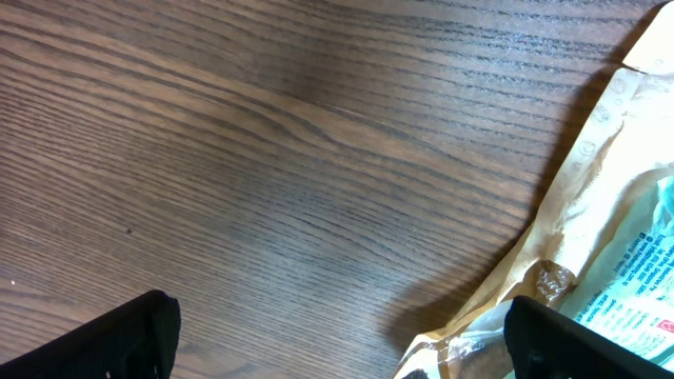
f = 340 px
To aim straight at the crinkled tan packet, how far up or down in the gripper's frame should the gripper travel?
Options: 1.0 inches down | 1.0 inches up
1.0 inches up
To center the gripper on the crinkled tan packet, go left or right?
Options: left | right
right
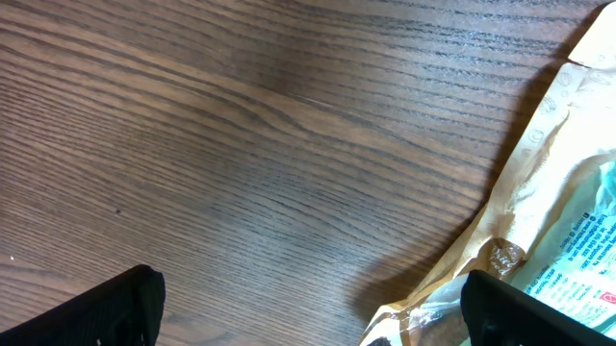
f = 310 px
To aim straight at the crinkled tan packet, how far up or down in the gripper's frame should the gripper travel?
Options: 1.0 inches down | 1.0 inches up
1.0 inches up
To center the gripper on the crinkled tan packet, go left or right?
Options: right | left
right
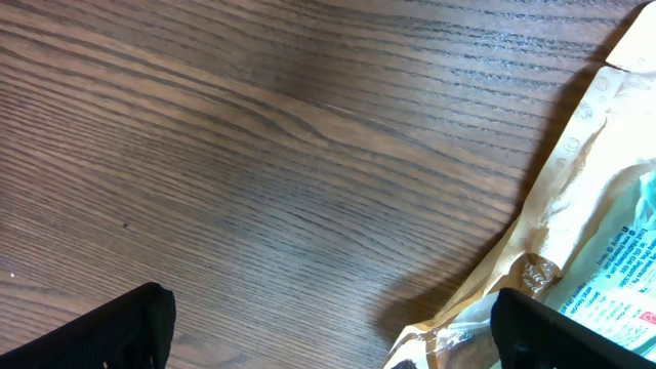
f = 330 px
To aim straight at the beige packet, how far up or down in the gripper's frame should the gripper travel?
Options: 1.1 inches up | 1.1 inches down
1.1 inches up
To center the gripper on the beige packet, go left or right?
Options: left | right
right
